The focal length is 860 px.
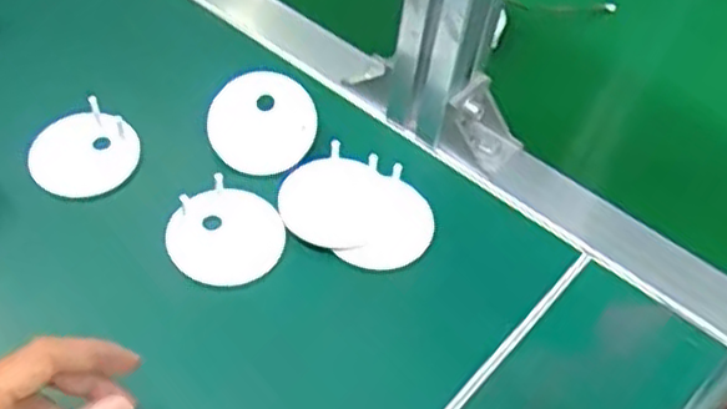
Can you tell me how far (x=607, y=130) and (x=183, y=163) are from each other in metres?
0.660

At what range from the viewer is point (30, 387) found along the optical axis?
0.341m

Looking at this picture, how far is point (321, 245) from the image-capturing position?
18.13 inches

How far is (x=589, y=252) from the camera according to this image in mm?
479

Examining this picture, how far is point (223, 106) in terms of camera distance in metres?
0.495

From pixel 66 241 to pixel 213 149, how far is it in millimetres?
98

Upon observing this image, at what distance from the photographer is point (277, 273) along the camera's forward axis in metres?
0.461

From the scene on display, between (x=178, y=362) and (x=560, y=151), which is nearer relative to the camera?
(x=178, y=362)

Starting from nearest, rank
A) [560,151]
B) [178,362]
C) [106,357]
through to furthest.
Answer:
[106,357]
[178,362]
[560,151]

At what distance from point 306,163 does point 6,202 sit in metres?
0.166

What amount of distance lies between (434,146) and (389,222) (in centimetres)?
6.7

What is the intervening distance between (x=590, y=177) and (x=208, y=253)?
69.4 cm

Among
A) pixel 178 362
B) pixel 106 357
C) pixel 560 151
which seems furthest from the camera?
pixel 560 151

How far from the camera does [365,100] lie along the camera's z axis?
1.757ft

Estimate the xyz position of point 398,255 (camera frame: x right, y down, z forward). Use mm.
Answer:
(19, 27, 470)

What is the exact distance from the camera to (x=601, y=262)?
480 millimetres

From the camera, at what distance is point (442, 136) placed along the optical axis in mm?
508

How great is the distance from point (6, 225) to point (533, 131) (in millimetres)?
697

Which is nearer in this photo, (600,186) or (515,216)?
(515,216)

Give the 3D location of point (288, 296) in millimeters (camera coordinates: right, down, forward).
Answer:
(-40, 49, 460)

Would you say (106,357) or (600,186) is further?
(600,186)

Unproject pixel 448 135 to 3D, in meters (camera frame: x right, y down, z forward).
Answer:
(0.049, -0.040, 0.508)

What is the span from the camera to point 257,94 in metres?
0.498
